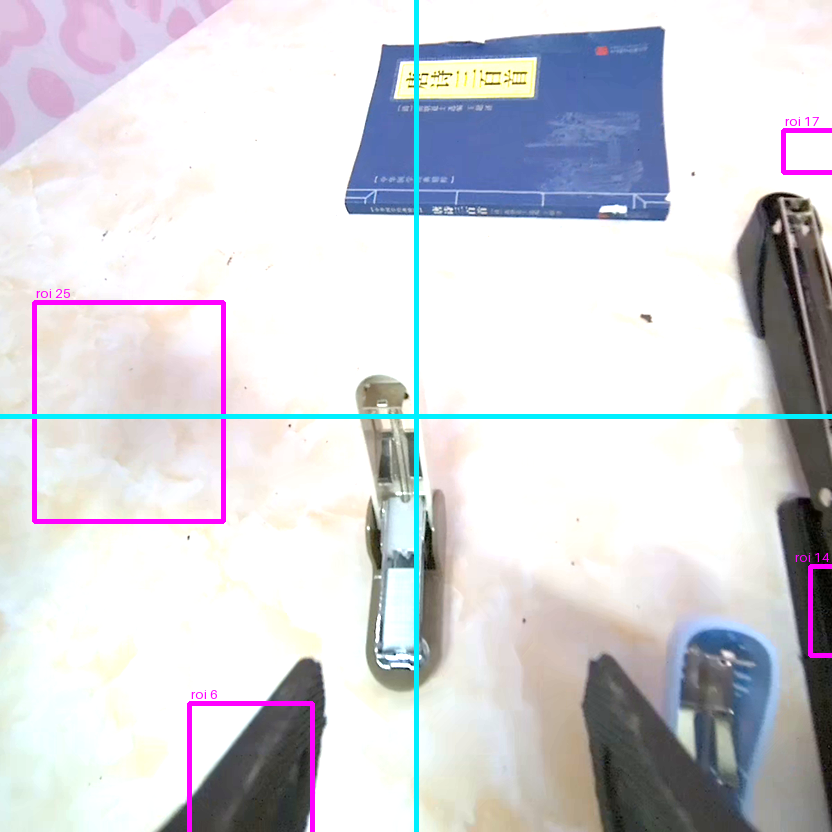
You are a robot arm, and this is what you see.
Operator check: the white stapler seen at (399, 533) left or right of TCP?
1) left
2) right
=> 1
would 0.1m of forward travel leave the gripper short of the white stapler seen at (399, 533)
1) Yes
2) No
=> 2
